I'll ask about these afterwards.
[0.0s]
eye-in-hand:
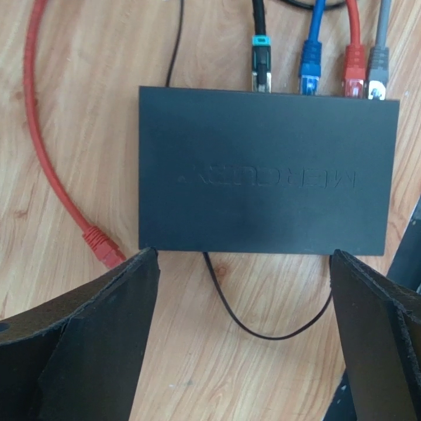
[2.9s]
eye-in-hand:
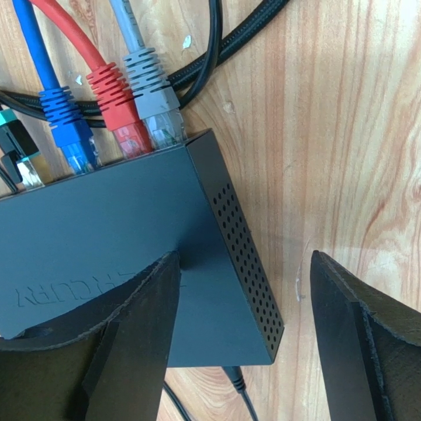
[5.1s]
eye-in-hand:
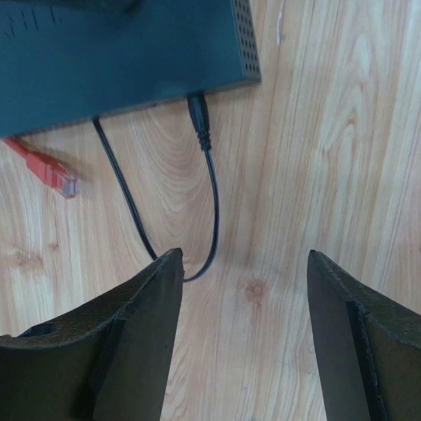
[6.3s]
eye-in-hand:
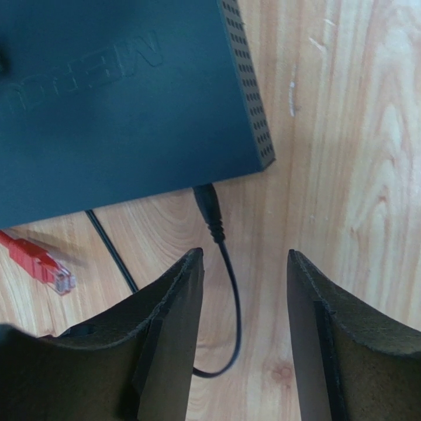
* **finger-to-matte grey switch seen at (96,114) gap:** 3.1 in
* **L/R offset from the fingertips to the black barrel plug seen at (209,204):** left: 0.6 in
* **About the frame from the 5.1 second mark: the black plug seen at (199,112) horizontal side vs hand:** left
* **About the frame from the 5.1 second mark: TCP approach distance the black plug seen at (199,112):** 2.5 in
